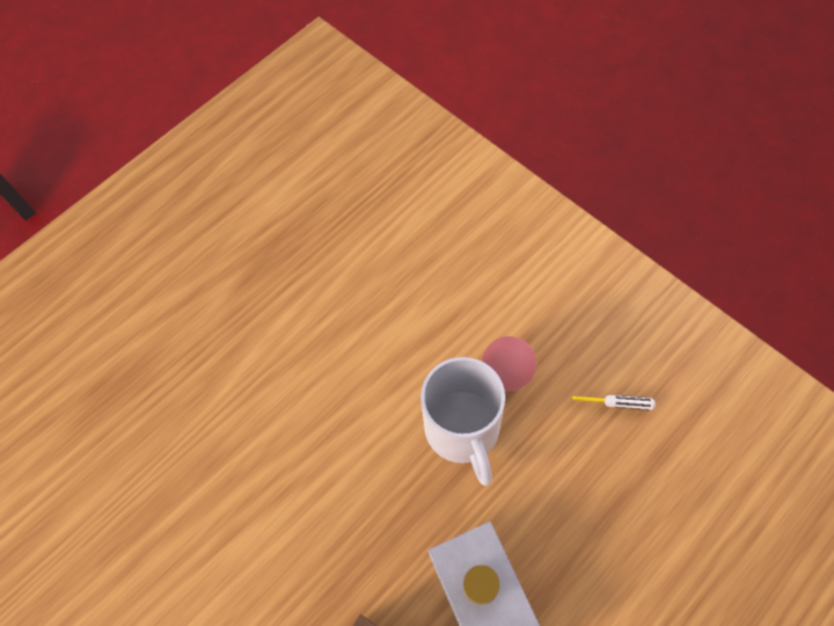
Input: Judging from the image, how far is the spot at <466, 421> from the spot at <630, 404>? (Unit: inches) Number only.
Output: 7
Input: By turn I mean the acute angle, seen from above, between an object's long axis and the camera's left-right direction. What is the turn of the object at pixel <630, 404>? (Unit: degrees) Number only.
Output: 5
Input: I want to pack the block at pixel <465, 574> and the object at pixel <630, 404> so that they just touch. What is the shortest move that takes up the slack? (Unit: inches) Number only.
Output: 6
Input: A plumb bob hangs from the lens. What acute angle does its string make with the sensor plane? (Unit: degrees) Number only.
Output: 65
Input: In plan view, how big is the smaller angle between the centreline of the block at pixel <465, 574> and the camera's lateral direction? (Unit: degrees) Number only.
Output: 66
